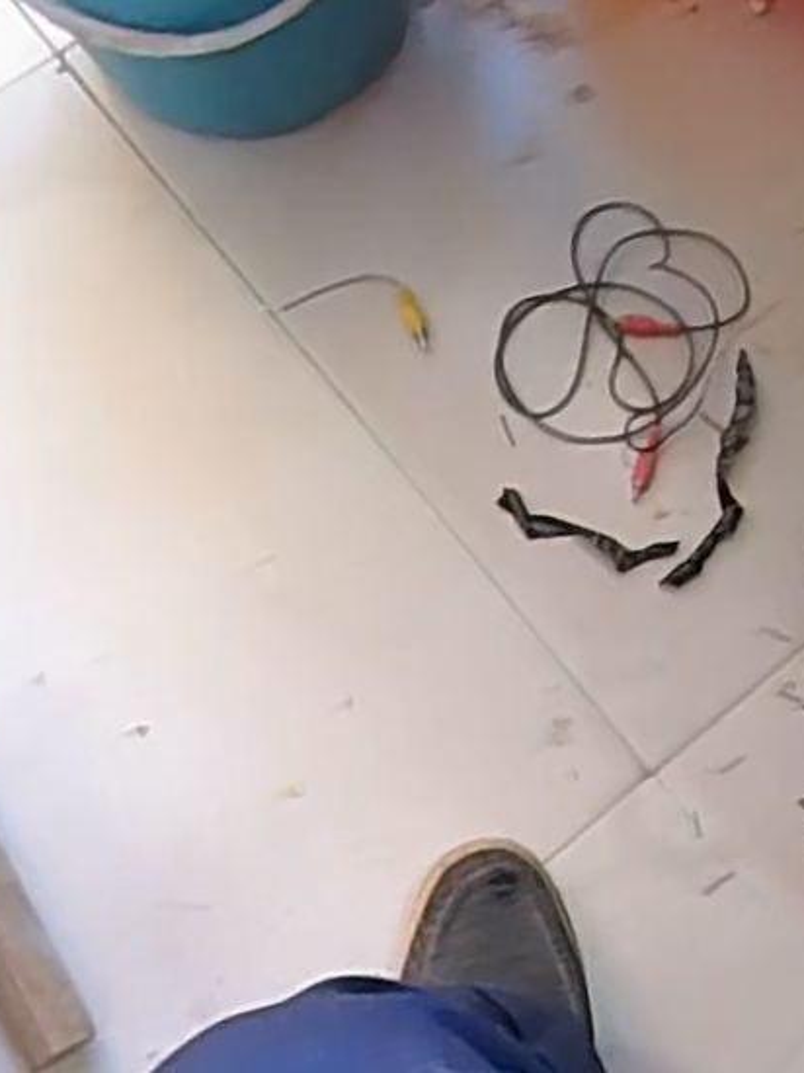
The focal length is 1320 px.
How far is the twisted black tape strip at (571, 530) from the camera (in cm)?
77.7
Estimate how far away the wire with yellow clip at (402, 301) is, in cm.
81.8
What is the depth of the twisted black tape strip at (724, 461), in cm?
79.7
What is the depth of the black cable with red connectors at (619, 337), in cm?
81.1
